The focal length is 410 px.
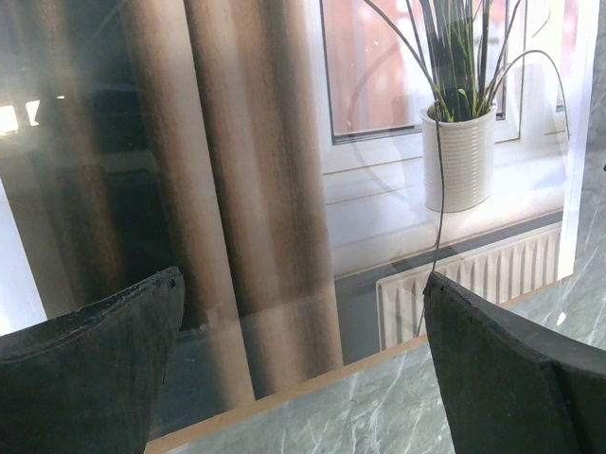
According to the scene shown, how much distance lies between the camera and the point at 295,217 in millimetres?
170

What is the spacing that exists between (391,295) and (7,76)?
0.561 ft

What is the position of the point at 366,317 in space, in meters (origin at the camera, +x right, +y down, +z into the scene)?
(0.031, 0.044, 0.197)

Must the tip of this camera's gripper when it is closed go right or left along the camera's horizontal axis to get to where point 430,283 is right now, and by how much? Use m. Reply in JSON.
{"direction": "right", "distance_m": 0.045}

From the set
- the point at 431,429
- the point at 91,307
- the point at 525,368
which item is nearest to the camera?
the point at 525,368

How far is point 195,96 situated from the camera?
14.4cm

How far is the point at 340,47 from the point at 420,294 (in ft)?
0.410

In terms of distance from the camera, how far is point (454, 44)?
7.15 inches

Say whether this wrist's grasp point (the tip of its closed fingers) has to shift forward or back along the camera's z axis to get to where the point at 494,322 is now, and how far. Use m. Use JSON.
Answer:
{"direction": "back", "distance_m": 0.055}

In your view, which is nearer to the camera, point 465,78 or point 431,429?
point 465,78

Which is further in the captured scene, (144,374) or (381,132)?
(381,132)

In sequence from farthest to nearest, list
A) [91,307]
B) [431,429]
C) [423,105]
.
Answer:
1. [431,429]
2. [423,105]
3. [91,307]

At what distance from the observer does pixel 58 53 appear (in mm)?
126

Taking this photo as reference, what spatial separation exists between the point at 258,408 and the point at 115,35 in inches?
6.14

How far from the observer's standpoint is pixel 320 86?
16.1 centimetres

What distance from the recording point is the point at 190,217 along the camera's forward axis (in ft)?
0.501

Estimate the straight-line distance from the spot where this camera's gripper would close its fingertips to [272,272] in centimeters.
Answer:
2.5

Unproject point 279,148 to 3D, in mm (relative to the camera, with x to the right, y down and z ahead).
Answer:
(-9, -30, 160)

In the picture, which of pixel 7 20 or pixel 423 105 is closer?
pixel 7 20

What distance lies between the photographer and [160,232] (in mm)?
149

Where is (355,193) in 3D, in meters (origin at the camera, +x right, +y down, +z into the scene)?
(0.023, -0.015, 0.179)

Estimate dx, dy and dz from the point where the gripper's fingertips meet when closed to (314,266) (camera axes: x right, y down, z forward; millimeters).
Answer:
(5, -1, 29)

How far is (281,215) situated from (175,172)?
4.4cm

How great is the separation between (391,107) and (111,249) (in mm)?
125

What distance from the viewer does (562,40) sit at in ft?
0.687

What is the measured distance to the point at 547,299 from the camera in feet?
0.864

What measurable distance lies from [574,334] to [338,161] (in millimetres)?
241
